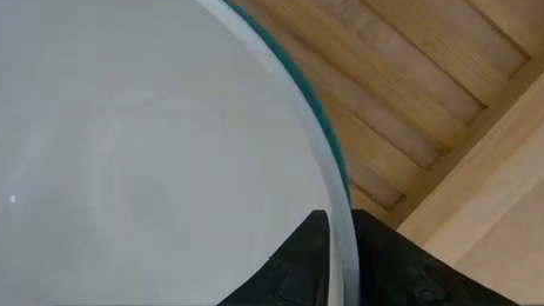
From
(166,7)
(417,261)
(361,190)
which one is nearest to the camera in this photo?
(417,261)

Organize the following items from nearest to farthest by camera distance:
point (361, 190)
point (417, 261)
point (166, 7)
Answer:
point (417, 261)
point (166, 7)
point (361, 190)

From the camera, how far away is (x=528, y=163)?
171 mm

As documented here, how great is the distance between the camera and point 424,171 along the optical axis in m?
0.17

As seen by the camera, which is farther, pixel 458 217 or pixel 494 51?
pixel 458 217

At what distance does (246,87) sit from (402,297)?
0.09 m

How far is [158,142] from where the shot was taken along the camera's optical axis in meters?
0.16

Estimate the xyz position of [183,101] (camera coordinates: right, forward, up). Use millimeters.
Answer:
(-33, 147, 19)

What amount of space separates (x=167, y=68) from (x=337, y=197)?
84 millimetres

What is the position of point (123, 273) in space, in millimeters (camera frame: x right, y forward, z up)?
(-62, 164, -51)

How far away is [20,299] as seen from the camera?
15.4 centimetres

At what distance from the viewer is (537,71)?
0.481ft

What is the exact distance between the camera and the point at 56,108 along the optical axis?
5.99 inches

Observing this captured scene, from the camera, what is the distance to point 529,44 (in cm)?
14.9

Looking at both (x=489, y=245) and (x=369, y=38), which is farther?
(x=489, y=245)

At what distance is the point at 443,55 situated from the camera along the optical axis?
0.507 ft

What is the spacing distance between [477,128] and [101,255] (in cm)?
17.0

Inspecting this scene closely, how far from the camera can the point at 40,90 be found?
147 mm

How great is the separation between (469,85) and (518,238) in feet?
0.29

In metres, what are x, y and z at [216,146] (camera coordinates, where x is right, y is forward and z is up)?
(-0.021, 0.149, 0.002)

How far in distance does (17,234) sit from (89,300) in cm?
3.9

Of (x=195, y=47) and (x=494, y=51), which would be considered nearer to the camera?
(x=195, y=47)

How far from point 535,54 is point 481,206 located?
0.243 ft
